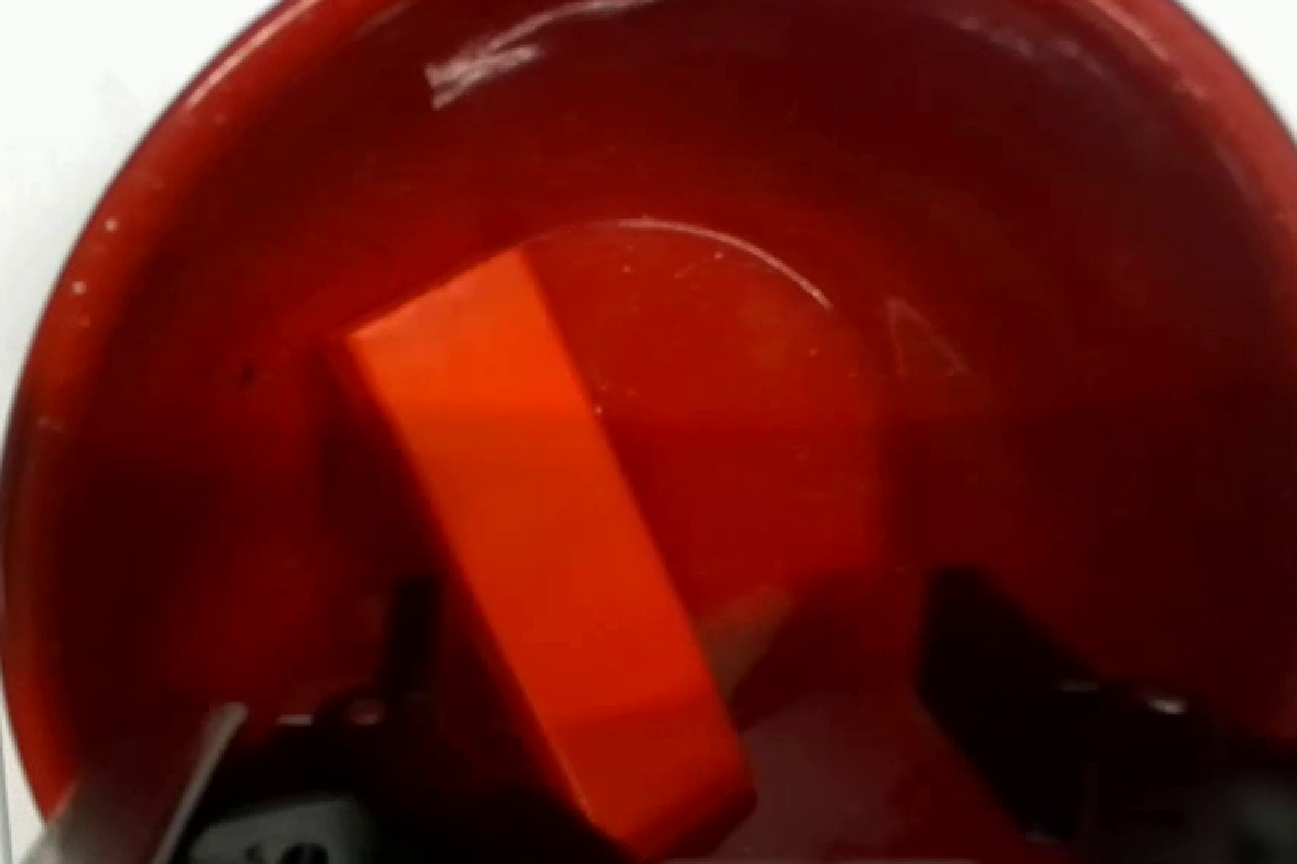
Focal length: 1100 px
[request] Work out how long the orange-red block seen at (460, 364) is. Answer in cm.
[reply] It's 8.5 centimeters long.
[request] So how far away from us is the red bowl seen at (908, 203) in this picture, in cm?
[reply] 14.1 centimeters.
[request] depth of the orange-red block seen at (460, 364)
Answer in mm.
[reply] Looks like 142 millimeters.
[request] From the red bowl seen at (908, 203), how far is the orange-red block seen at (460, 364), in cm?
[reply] It's about 6.1 centimeters.
